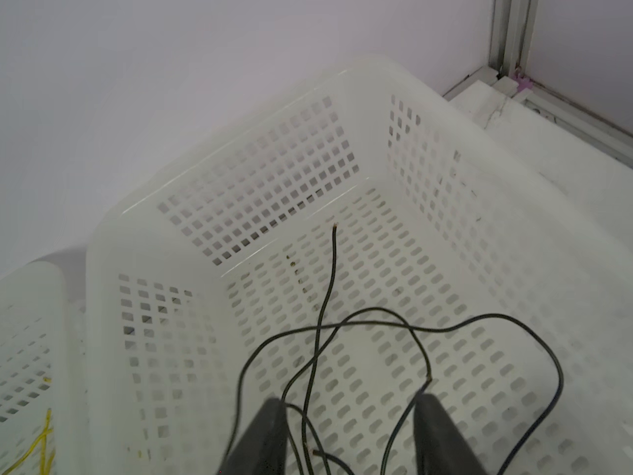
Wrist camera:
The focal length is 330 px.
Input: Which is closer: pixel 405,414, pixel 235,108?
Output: It looks like pixel 405,414 is nearer.
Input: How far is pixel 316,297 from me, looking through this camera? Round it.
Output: Estimated at 29 centimeters.
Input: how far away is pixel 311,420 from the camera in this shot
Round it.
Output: I'd say 25 centimeters.
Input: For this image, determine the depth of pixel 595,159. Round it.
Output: The camera is 26 centimeters from pixel 595,159.
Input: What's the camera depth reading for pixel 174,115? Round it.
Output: The depth is 25 centimeters.
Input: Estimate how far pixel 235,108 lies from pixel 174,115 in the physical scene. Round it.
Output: About 5 centimeters, straight-line.
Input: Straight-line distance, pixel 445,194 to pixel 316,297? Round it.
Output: That's roughly 13 centimeters.
